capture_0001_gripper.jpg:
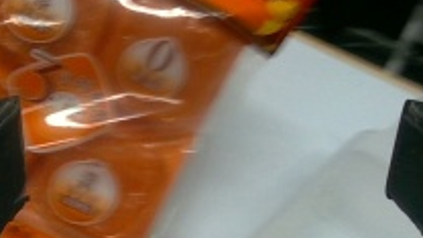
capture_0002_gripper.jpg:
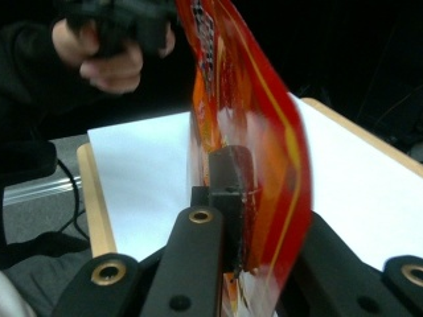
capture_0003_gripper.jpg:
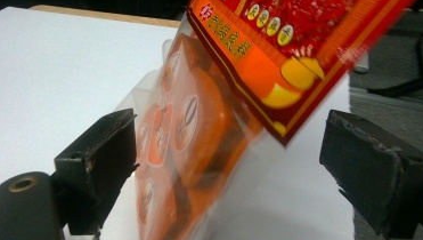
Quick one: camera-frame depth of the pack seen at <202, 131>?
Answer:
13.4 cm
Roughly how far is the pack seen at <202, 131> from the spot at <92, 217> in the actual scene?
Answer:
8.0 cm
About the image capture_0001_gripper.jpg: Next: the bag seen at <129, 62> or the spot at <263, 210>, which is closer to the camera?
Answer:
The bag seen at <129, 62>
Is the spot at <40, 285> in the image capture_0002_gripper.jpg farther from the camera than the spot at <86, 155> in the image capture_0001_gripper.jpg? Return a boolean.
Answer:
True
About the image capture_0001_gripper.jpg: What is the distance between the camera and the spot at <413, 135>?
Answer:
8.7 cm
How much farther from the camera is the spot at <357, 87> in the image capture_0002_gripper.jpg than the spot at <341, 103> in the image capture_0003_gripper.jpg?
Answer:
116.3 cm
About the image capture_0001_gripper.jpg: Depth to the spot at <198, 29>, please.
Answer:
22.2 cm
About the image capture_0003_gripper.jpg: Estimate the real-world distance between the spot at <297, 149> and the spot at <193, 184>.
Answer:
18.9 cm
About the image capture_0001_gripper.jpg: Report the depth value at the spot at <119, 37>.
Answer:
22.2 cm
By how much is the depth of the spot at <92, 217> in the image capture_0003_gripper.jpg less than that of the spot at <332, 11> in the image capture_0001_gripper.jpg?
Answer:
203.1 cm
